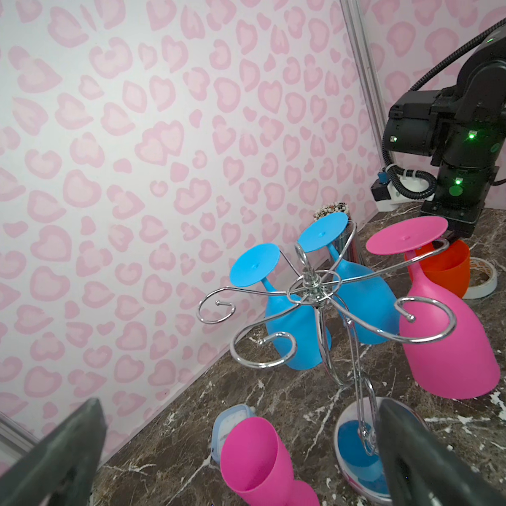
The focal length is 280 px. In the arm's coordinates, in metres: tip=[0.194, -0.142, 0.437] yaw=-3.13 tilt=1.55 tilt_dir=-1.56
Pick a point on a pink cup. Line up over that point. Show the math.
Pink cup: at (254, 464)
Where the gripper would land: below the picture
Offset right in the picture ≈ -0.128 m
Offset up in the picture ≈ 0.162 m
Picture right, in the arm's axes = (cos(yaw), sin(yaw)) = (cos(-3.13), sin(-3.13)) = (-1.000, -0.012)
Picture up, in the arm's axes = (-sin(yaw), cos(yaw)) = (0.012, -1.000)
Move = offset right * picture right + offset up * picture up = -0.128 * (-1.000, -0.012) + 0.162 * (0.012, -1.000) = (0.130, -0.160) m
Target = tip + move = (0.194, -0.142) + (0.130, -0.160) = (0.324, -0.302) m
Distance to move = sqrt(0.130^2 + (-0.160)^2) = 0.206 m
Lined up to begin with (within 0.02 m)? 0.206 >= 0.02, so no
